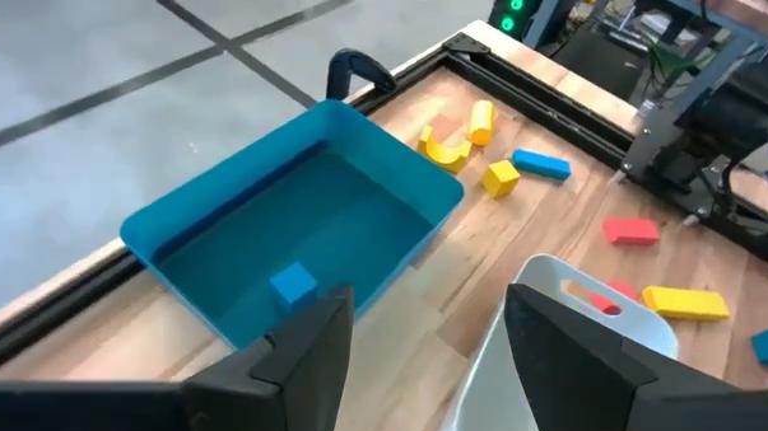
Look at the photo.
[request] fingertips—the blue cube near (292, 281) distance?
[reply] The gap is 263 mm.
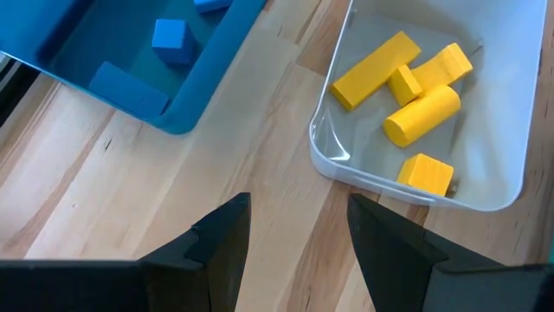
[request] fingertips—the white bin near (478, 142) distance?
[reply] The gap is 195 mm.
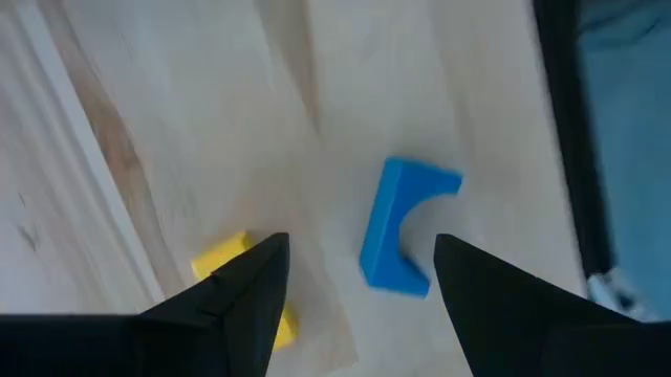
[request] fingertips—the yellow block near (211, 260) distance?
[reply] The gap is 95 mm.
